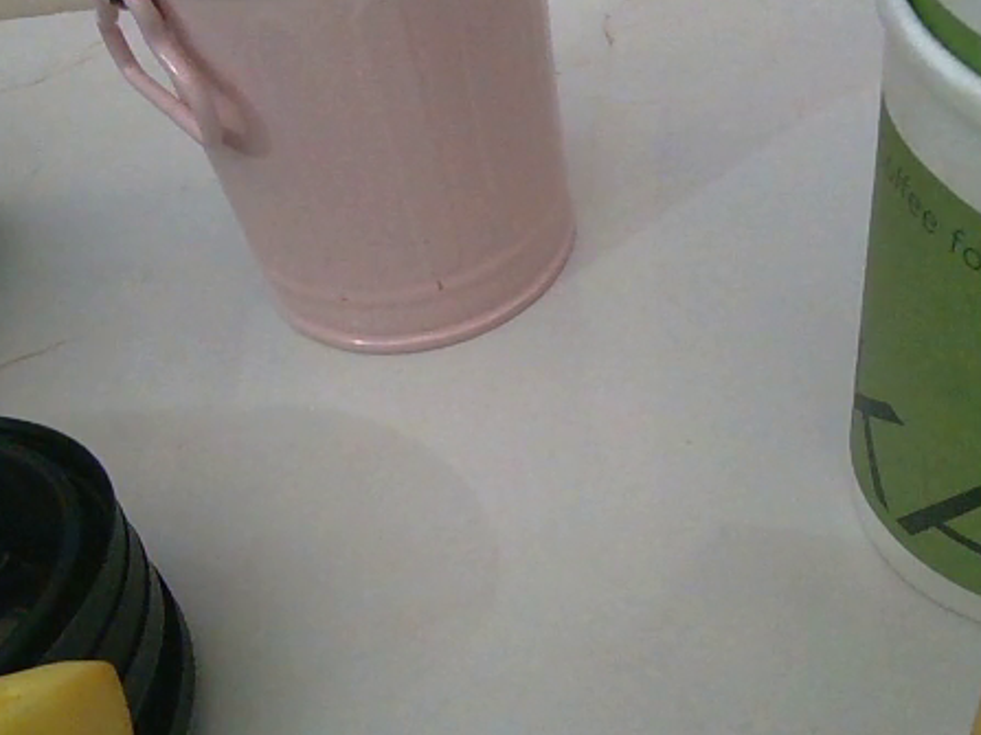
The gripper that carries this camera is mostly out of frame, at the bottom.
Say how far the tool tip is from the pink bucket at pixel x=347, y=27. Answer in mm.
The distance from the fingertips to the pink bucket is 128 millimetres.
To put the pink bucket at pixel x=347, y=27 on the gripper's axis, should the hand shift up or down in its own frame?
In the tool frame, pointing straight at the pink bucket at pixel x=347, y=27 requires the gripper to move up.
